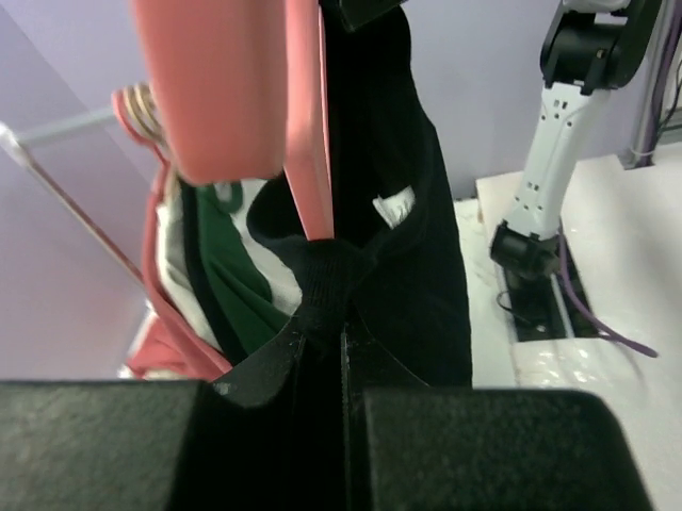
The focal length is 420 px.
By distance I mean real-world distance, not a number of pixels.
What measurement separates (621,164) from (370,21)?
81.5 cm

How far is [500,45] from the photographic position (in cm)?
69.8

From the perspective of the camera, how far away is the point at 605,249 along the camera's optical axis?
0.69 meters

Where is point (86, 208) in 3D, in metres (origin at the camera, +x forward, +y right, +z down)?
(0.811, -0.515, -0.100)

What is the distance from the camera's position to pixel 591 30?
1.431 feet

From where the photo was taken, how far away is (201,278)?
516 mm

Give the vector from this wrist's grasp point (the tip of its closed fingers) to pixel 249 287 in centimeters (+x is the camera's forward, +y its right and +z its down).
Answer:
(43.2, -12.8, 1.6)

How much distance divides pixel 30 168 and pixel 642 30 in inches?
33.27

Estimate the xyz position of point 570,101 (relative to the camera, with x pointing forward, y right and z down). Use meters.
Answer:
(0.468, 0.254, -0.179)

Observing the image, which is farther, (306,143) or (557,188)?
(557,188)

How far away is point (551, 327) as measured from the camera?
0.63m

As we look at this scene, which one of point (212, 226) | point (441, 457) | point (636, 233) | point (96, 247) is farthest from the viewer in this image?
point (96, 247)

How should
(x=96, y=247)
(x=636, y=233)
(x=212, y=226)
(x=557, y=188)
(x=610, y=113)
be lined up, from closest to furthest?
(x=557, y=188), (x=212, y=226), (x=636, y=233), (x=610, y=113), (x=96, y=247)

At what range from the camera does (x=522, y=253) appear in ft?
1.86

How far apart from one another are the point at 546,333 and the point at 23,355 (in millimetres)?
820

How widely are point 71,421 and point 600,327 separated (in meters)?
0.70

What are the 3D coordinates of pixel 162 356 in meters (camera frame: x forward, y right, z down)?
(0.752, -0.337, 0.177)

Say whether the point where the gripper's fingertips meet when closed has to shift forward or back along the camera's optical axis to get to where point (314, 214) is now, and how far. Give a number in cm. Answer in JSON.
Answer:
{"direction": "back", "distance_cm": 4.5}

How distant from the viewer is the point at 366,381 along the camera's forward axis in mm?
79

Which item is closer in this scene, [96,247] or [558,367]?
[558,367]

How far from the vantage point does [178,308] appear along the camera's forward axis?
0.53 metres

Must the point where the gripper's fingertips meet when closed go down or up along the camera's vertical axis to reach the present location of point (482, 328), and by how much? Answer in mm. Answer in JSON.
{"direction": "down", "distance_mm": 89}

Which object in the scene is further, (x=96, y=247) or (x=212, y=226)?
(x=96, y=247)

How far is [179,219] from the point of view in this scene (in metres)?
0.55

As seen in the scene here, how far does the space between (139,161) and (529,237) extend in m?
0.84

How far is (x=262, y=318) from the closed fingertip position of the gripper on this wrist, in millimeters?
445

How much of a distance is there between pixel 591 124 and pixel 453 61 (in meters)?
0.32
